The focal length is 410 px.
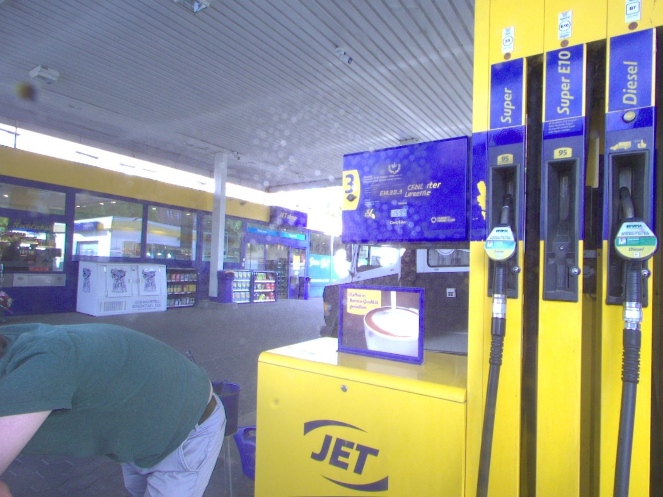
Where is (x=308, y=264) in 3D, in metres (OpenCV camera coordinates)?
(-0.98, 0.68, 17.69)

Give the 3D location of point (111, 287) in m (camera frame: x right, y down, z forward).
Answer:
(-5.18, 0.88, 9.63)

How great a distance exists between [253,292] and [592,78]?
13.5m

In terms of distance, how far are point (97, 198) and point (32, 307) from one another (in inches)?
131

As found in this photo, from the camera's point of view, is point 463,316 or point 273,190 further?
point 273,190

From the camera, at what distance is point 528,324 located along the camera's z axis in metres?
4.78

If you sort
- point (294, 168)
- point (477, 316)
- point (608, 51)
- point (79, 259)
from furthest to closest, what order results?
1. point (294, 168)
2. point (79, 259)
3. point (477, 316)
4. point (608, 51)

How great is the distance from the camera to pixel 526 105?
1339mm

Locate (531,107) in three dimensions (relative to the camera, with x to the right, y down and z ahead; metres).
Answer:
(0.62, -0.42, 1.25)

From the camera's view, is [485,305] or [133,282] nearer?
[485,305]

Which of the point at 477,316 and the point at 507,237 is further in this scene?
the point at 477,316

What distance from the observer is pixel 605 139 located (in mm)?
1038

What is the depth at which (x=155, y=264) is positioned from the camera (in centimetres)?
1070

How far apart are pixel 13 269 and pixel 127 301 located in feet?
9.06

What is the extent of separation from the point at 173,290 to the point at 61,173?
3.91m

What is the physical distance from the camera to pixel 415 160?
134cm

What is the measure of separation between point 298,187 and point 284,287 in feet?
16.4

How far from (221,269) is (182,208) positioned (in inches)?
83.1

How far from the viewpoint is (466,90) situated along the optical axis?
3.92 ft

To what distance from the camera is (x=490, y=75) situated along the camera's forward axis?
1184 mm

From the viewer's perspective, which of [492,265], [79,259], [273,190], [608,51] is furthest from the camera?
[273,190]

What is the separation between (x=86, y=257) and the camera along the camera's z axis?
33.1ft

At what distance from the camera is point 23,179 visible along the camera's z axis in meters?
9.00
